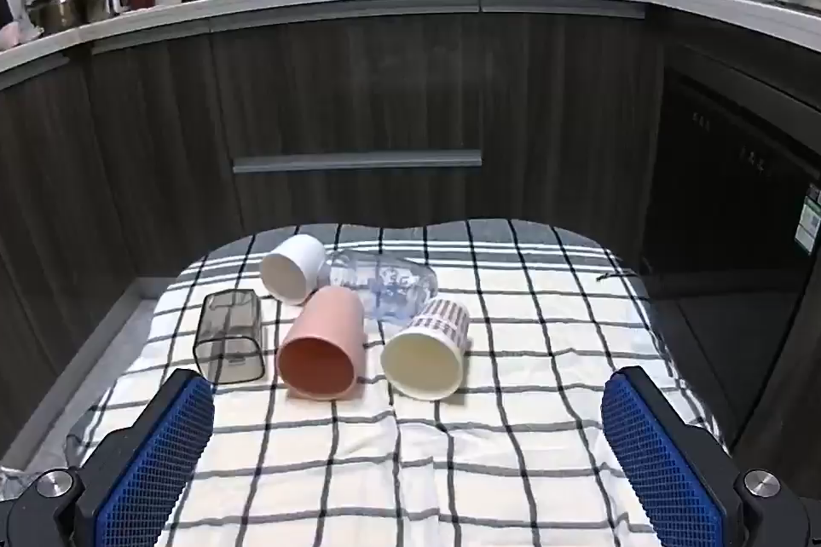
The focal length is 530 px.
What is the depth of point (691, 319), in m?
0.922
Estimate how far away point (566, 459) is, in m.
0.389
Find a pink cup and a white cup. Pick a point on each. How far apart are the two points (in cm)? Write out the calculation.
Pink cup: pixel (320, 357), depth ≈ 47.2 cm
White cup: pixel (292, 268), depth ≈ 58.7 cm
Offset in the image plane ≈ 8.9 cm
Depth offset = 58.7 - 47.2 = 11.5 cm
Total distance = √(offset in the image plane² + depth offset²) = √(8.9² + 11.5²) = 14.5 cm
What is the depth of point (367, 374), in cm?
50.1
